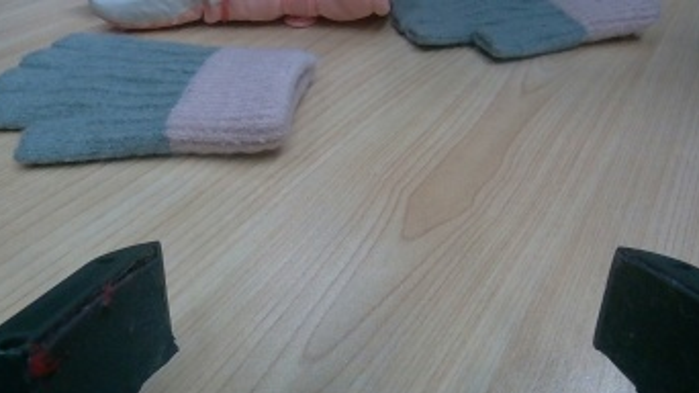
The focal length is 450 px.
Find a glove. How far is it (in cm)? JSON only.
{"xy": [514, 27], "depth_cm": 26.6}
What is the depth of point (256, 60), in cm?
22.5
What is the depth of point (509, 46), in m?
0.254
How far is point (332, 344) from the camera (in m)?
0.134
